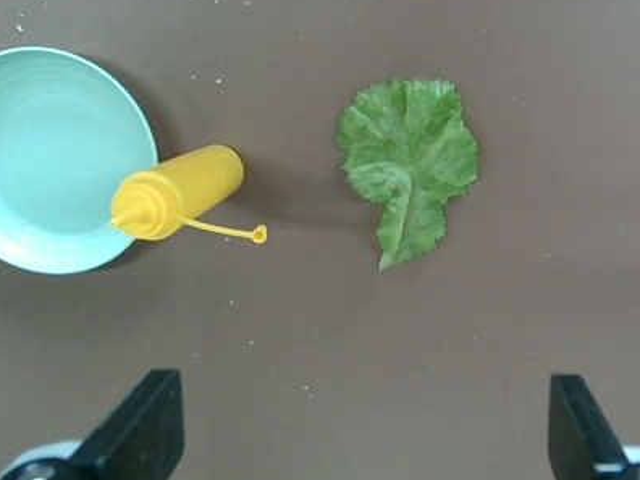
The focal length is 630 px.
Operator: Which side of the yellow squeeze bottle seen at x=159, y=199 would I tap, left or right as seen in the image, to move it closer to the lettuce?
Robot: left
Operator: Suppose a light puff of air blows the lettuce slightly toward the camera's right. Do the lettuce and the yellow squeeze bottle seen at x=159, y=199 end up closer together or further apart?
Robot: further apart
